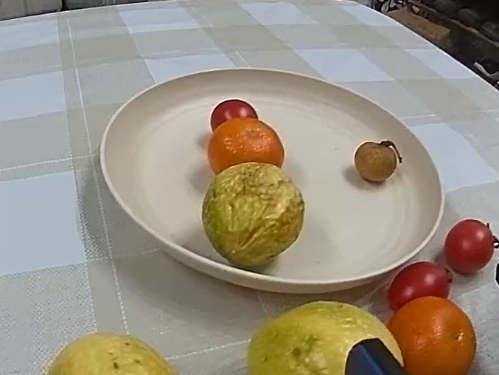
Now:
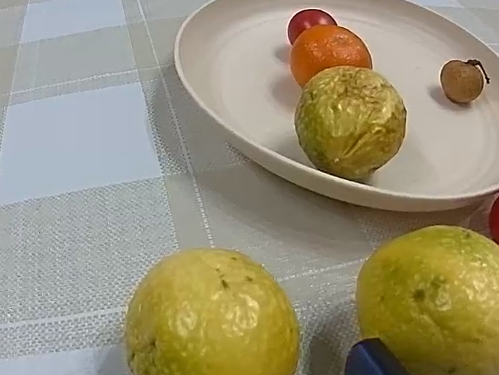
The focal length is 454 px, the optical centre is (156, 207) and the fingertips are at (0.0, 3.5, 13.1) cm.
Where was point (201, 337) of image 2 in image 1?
out of view
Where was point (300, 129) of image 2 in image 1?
[205, 222]
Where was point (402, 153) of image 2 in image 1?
[303, 238]
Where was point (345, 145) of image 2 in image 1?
[240, 239]
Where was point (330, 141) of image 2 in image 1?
[227, 235]
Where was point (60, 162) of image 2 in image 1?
out of view
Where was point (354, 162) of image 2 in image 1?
[251, 252]
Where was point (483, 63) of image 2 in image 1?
[397, 143]
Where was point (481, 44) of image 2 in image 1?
[398, 122]
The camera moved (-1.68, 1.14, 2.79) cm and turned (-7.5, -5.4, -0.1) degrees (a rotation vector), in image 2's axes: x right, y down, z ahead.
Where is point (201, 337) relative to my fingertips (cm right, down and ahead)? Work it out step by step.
In image 1: out of view, so can't triangulate
Estimated depth ≈ 10.5 cm
Right of the camera = (x − centre x) × depth / focal length = (201 − 156) × 10.5 / 454 = 1.0 cm
Down from the camera = (y − centre y) × depth / focal length = (337 − 207) × 10.5 / 454 = 3.0 cm
Offset = (right, down, depth) − fingertips = (1.0, 3.0, 10.5) − (0.0, 3.5, 13.1) = (1.0, -0.5, -2.6) cm
Between the fingers? maybe
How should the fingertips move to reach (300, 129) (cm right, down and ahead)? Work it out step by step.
In image 1: (205, 222)
Lens distortion: too large to triangulate
Estimated depth ≈ 17.0 cm
Right of the camera ≈ 5.7 cm
Down from the camera ≈ -3.1 cm
Offset = (right, down, depth) − fingertips = (5.7, -3.1, 17.0) − (0.0, 3.5, 13.1) = (5.7, -6.6, 3.9) cm
Between the fingers? no
